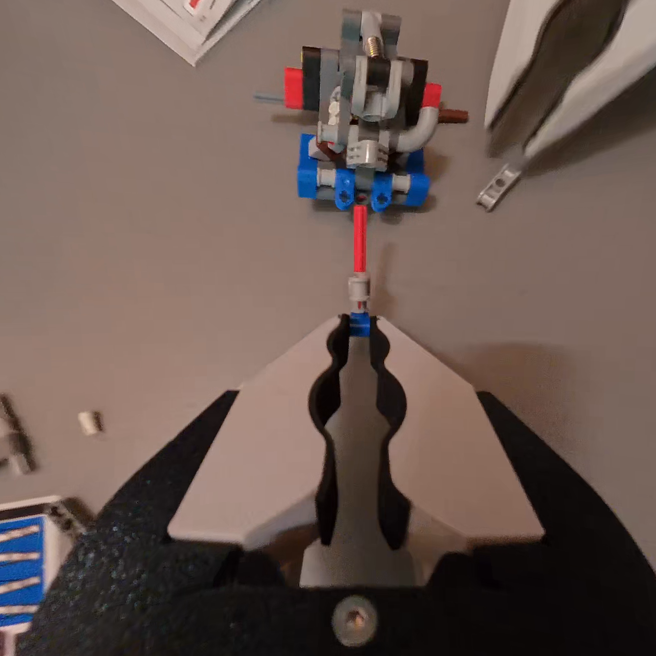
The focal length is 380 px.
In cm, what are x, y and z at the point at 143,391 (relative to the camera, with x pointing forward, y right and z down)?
(17.4, -8.1, 2.9)

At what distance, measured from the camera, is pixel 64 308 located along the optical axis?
0.190m

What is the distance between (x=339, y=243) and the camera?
7.17 inches

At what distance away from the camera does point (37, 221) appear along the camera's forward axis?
8.06 inches

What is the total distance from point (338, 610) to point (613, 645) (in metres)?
0.037

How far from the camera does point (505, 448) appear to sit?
0.076m

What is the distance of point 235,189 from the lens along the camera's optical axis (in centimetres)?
19.7

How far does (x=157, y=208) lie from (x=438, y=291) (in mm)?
142

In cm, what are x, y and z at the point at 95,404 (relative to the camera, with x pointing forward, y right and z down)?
(17.5, -10.2, 3.5)

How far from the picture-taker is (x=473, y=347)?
0.528 feet

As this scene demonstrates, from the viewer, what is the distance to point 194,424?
88 mm

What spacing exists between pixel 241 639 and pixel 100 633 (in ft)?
0.069

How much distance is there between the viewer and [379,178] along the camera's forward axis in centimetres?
16.3

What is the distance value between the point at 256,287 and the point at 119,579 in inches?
5.36

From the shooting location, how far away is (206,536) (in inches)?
2.48

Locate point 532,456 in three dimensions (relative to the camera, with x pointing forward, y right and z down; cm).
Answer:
(7.3, 4.3, 2.7)
